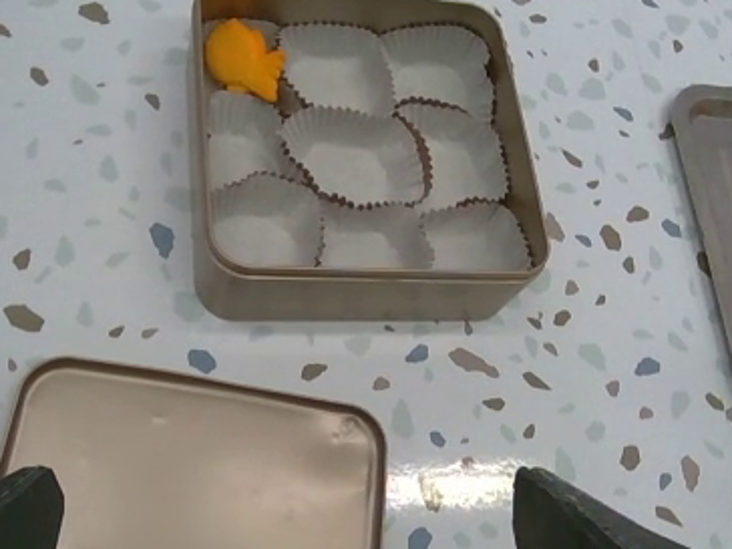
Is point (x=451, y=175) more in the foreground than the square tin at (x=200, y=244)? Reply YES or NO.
NO
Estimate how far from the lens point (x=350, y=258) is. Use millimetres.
About 438 mm
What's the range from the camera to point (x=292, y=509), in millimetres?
About 380 mm
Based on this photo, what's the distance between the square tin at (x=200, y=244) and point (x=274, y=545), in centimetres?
About 15.5 cm
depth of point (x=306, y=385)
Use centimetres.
About 41.4 cm
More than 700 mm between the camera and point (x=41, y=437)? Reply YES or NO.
NO
